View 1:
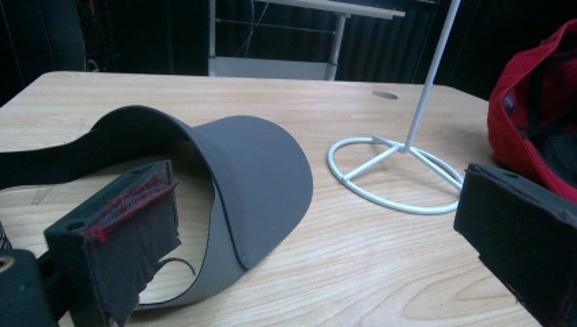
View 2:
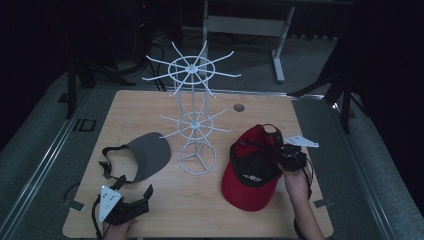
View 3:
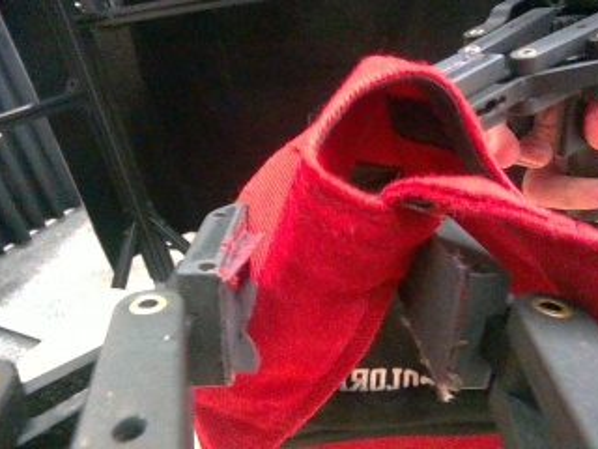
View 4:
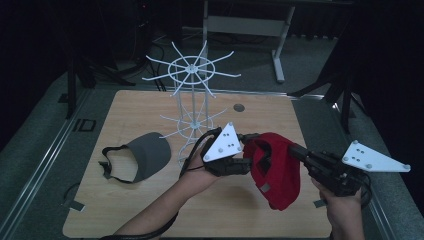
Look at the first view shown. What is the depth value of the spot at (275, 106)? Depth: 42.5 cm.
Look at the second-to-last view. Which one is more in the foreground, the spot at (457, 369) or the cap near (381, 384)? Pretty sure it's the spot at (457, 369).
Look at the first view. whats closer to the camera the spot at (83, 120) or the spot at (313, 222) Going with the spot at (313, 222).
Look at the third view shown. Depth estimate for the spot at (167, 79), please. Approximately 134.2 cm.
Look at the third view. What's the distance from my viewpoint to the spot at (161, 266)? 164.7 cm, roughly.
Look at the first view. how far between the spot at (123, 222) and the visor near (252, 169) Straight line: 15.2 cm.
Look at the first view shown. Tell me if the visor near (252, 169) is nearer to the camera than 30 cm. Yep.
